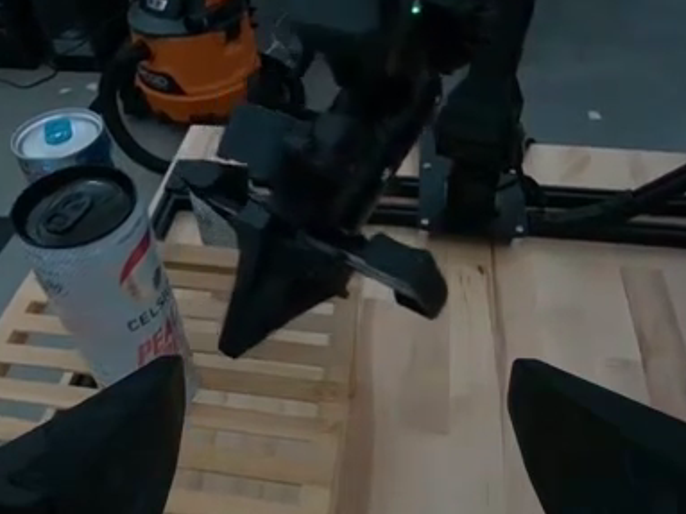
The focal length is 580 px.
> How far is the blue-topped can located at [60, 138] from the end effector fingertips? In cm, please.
28.1
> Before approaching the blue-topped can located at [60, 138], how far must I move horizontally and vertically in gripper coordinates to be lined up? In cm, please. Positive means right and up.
(-15.0, 2.5)
